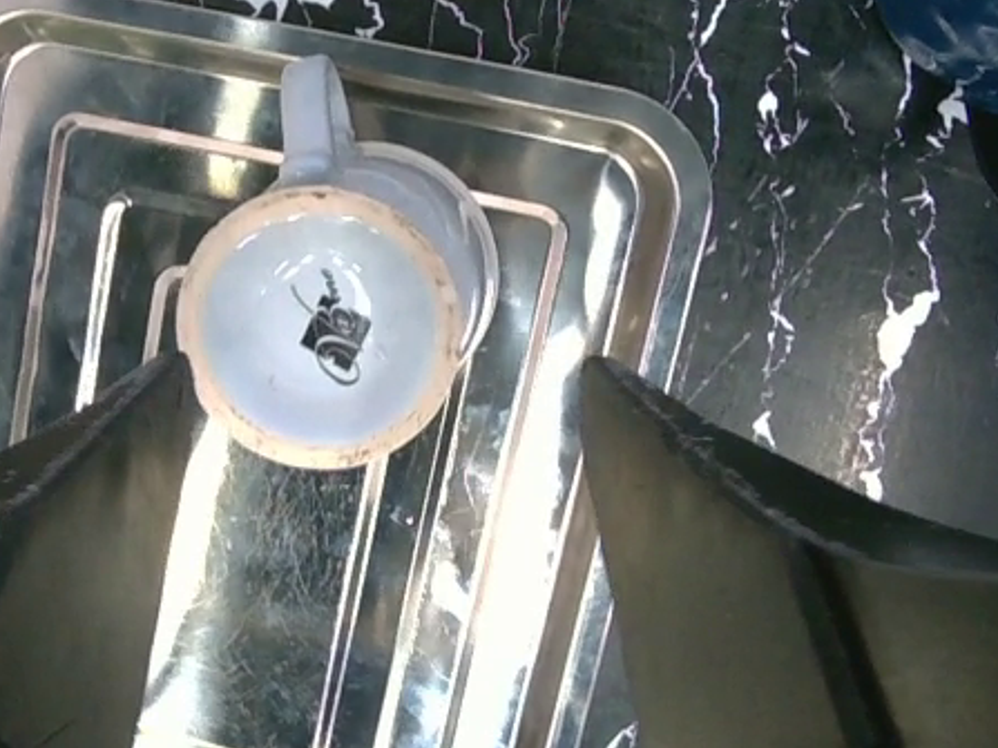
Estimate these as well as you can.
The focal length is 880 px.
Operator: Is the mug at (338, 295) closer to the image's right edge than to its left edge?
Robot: no
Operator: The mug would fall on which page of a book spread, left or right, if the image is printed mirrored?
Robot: right
